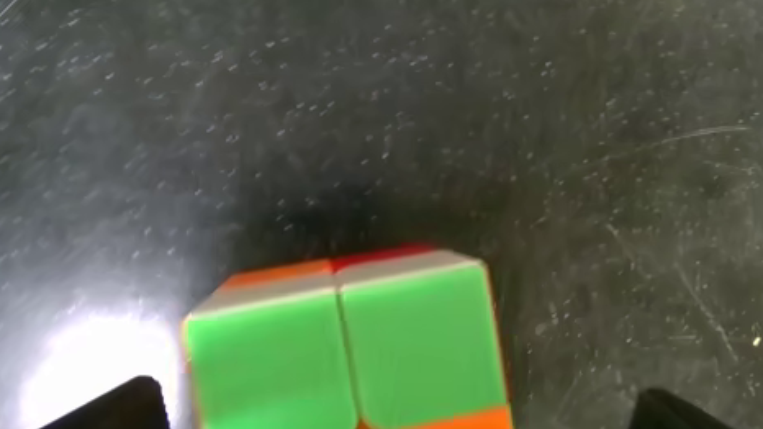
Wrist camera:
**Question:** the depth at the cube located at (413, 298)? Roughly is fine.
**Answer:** 95 millimetres.

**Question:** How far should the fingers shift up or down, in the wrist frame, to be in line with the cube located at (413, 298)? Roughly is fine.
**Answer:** 18 millimetres up.

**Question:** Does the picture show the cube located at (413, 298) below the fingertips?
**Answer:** No.

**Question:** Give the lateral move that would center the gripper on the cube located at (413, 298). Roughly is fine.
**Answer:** 2 millimetres to the right.

